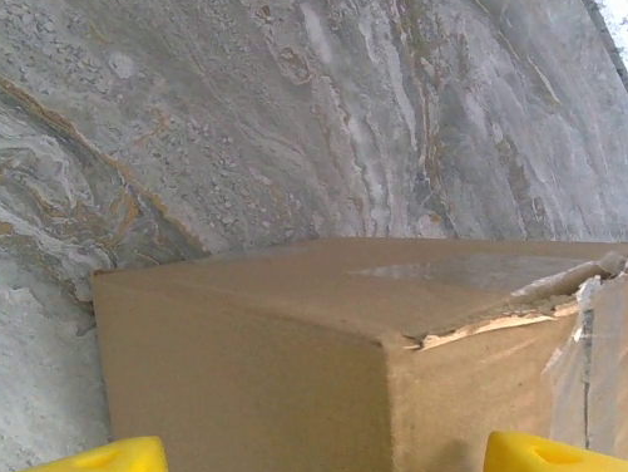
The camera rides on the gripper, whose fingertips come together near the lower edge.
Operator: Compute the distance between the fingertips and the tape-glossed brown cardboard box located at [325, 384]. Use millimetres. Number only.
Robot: 14
